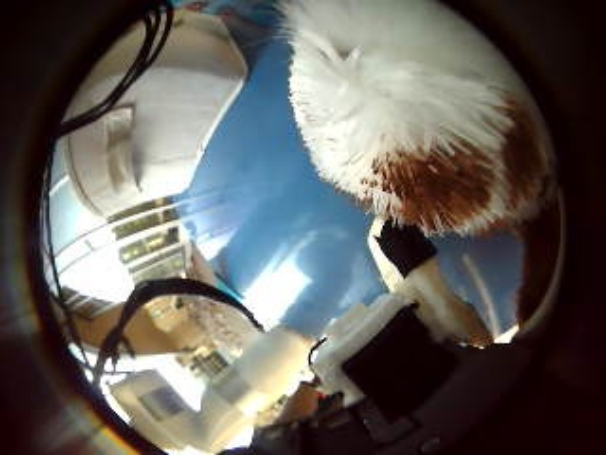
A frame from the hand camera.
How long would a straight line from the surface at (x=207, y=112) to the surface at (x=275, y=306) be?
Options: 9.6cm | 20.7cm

20.7cm

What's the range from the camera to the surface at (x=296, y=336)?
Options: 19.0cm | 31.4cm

19.0cm

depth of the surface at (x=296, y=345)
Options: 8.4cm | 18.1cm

18.1cm

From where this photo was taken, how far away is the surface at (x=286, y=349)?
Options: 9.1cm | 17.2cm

17.2cm

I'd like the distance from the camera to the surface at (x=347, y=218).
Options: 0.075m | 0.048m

0.075m

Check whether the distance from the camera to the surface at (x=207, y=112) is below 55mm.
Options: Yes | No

No

